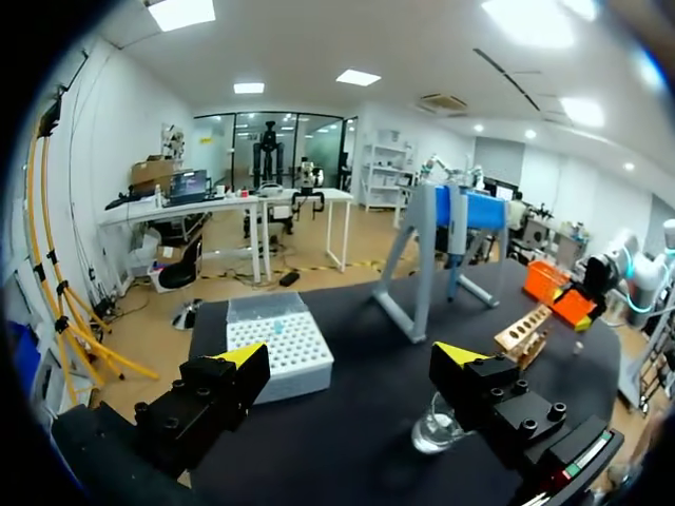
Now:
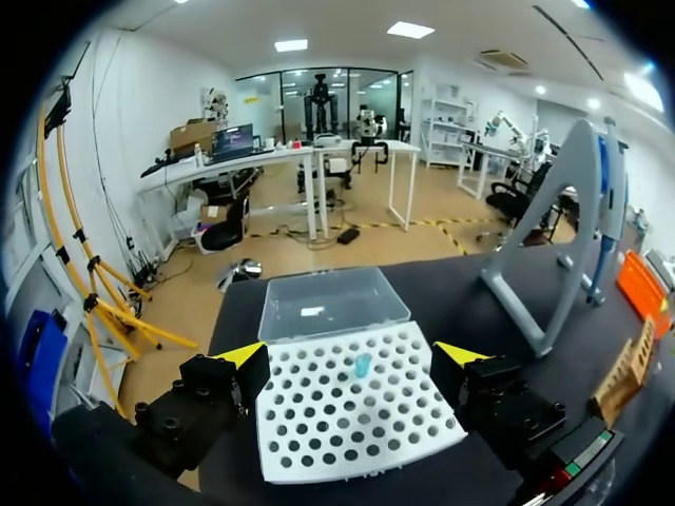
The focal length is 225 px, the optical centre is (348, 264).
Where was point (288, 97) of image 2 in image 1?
[240, 139]
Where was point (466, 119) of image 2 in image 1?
[405, 162]
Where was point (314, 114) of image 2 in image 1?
[262, 161]
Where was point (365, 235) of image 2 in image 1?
[304, 278]
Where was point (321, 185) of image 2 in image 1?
[264, 230]
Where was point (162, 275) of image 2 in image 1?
[120, 310]
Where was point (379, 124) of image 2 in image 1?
[316, 177]
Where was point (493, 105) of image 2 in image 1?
[431, 147]
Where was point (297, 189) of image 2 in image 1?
[243, 234]
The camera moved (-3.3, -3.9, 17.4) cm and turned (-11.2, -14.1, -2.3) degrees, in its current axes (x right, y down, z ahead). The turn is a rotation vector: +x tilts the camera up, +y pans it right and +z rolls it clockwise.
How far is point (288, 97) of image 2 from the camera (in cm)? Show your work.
Match in image 1: (240, 139)
Lens distortion: too large to triangulate
Depth by eye ≈ 407.4 cm
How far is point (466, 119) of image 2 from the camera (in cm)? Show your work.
Match in image 1: (405, 162)
Lens distortion: too large to triangulate
Depth by eye ≈ 354.1 cm
